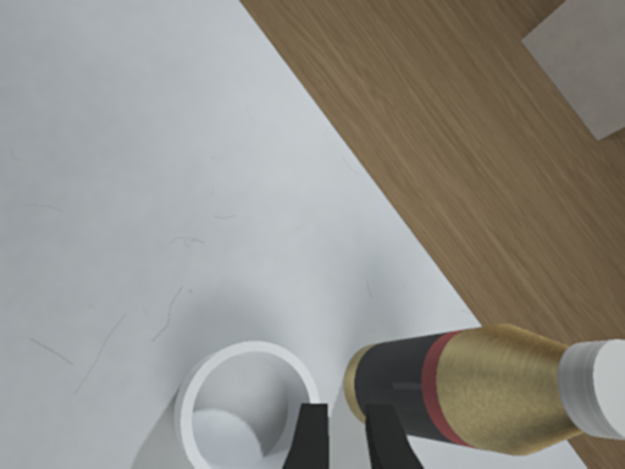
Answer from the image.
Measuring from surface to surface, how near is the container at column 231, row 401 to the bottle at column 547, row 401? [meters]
~0.032 m
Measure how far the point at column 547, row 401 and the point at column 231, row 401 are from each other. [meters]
~0.158 m
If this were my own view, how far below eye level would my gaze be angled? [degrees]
~63 deg
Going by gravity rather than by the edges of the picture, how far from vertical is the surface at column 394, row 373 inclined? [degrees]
~0 deg
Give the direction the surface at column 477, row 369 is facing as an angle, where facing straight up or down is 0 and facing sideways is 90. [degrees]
~68 deg
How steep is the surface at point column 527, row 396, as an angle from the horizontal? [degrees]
~68 deg
